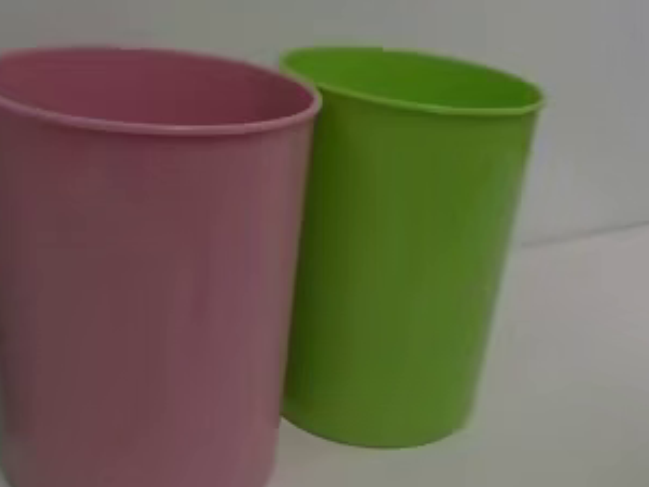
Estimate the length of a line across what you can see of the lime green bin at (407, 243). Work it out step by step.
True span ~ 26.6 cm
Edge pixels: (412, 53), (412, 446)
Span in pixels = 446 - 53 = 393 px
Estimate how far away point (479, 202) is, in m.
0.48
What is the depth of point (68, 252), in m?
0.36
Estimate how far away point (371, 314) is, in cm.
49.9
